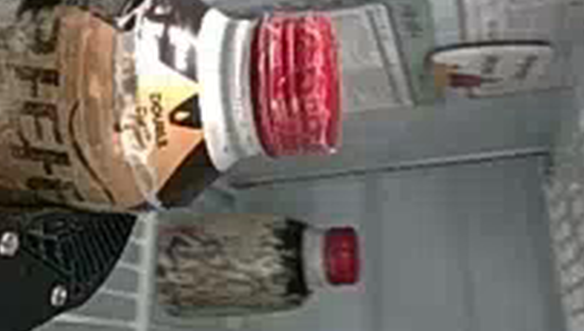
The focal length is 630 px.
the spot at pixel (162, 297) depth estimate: 42.0 centimetres.
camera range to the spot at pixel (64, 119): 13.6 centimetres.
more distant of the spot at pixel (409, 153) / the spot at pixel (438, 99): The spot at pixel (409, 153).
